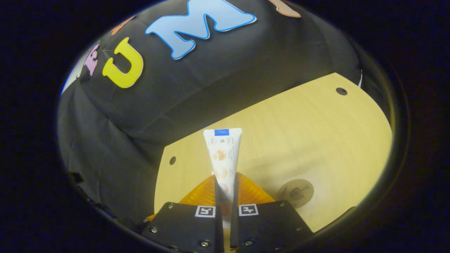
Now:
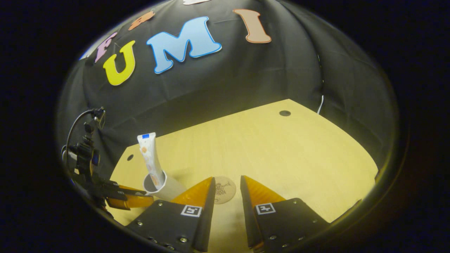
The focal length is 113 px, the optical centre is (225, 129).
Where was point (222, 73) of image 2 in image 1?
[265, 47]
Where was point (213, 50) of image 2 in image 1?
[245, 21]
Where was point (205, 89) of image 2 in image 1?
[249, 66]
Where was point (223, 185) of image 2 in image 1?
[302, 189]
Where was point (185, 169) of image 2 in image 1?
[254, 172]
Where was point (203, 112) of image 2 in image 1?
[251, 94]
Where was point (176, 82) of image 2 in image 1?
[208, 64]
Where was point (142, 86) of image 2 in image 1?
[162, 79]
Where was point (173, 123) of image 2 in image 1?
[216, 112]
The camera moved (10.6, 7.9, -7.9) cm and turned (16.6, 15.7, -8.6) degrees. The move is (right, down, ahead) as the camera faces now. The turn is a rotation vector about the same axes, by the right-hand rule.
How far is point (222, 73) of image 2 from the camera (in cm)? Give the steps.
Same point in image 1: (265, 47)
Lens distortion: too large to triangulate
Estimated depth ≈ 47.0 cm
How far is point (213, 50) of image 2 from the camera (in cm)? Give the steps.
Same point in image 1: (245, 21)
Lens distortion: too large to triangulate
Estimated depth ≈ 39.3 cm
